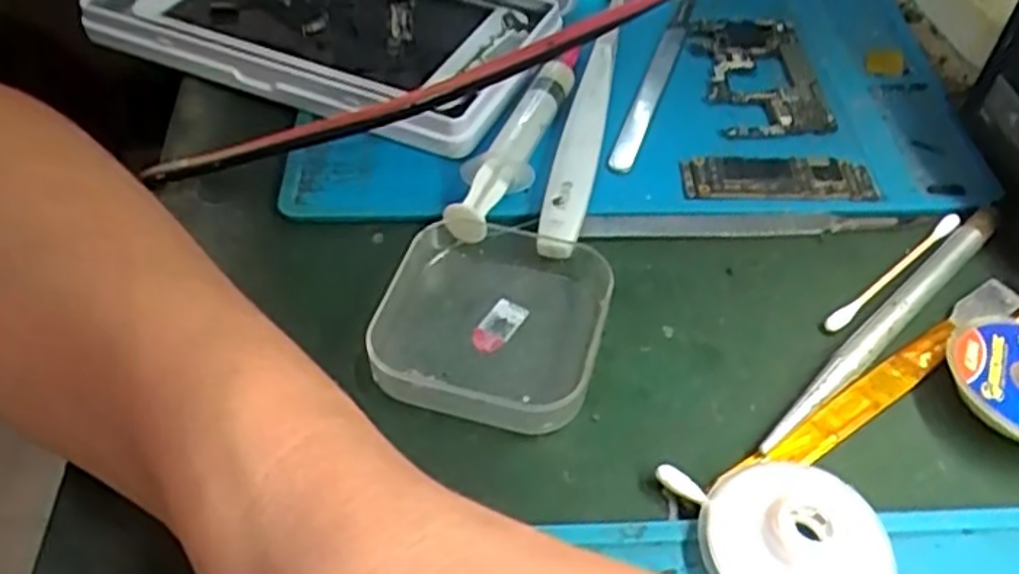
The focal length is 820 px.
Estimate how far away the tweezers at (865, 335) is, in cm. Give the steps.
Opposite edges: (995, 213), (757, 455)
Actual size across the view ≈ 10.0 cm
Size in the image = √((995 − 757)² + (455 − 213)²) = 339 px
Depth = focal length × actual size ÷ size in the image = 820 × 10.0 ÷ 339 = 24.2 cm
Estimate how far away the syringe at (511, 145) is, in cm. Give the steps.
Opposite edges: (579, 47), (450, 234)
Actual size across the view ≈ 7.9 cm
Size in the image = √((579 − 450)² + (234 − 47)²) = 227 px
Depth = focal length × actual size ÷ size in the image = 820 × 7.9 ÷ 227 = 28.5 cm
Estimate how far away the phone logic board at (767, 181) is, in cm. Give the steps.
Opposite edges: (681, 177), (872, 178)
Actual size across the view ≈ 6.5 cm
Size in the image = √((872 − 681)² + (178 − 177)²) = 191 px
Depth = focal length × actual size ÷ size in the image = 820 × 6.5 ÷ 191 = 27.9 cm
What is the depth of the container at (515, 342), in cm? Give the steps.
Opposite edges: (380, 299), (597, 355)
Actual size across the view ≈ 6.5 cm
Size in the image = √((597 − 380)² + (355 − 299)²) = 224 px
Depth = focal length × actual size ÷ size in the image = 820 × 6.5 ÷ 224 = 23.8 cm
